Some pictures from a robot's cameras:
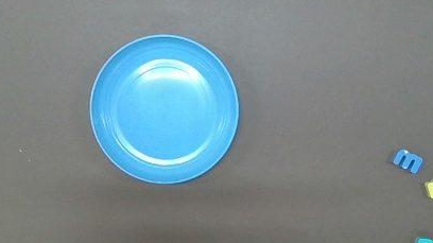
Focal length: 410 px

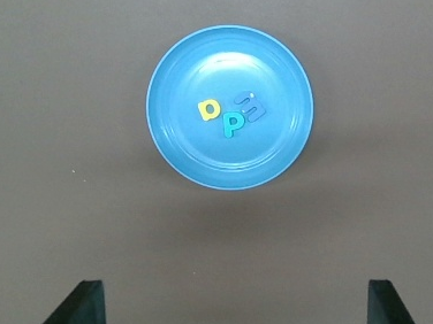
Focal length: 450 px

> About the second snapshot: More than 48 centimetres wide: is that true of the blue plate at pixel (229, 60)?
no
